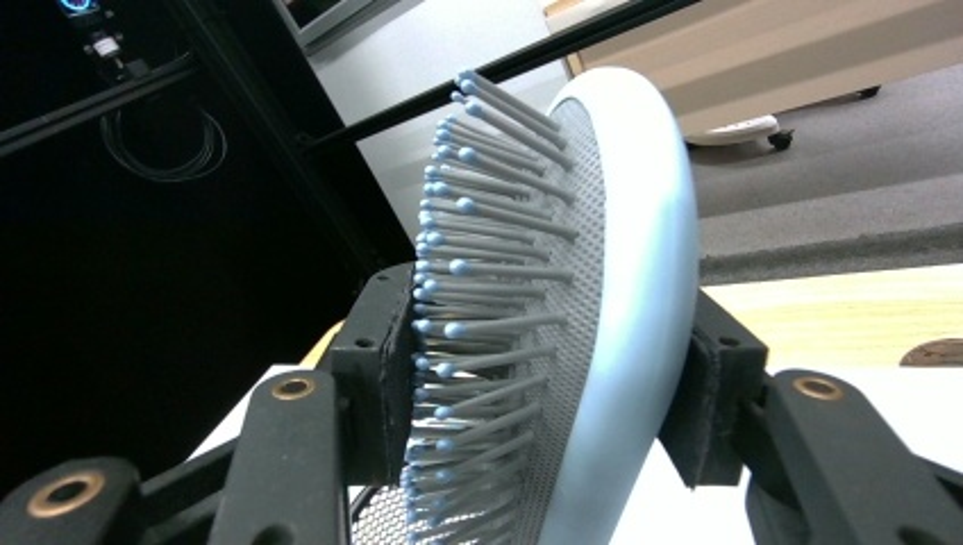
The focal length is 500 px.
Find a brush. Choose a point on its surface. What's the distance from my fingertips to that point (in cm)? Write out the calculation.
Where the fingertips would meet: at (519, 301), depth ≈ 11.2 cm
Brush: at (557, 278), depth ≈ 8.0 cm
Forward = object depth - fingertip depth = 8.0 - 11.2 = -3.2 cm
Right of the fingertips ≈ 0.4 cm
Down from the fingertips ≈ -0.6 cm
Total distance = √(forward² + right² + down²) = √((-3.2)² + 0.4² + (-0.6)²) = 3.3 cm
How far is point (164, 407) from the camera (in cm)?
122.0
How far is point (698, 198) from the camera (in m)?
1.575
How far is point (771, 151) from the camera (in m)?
1.593
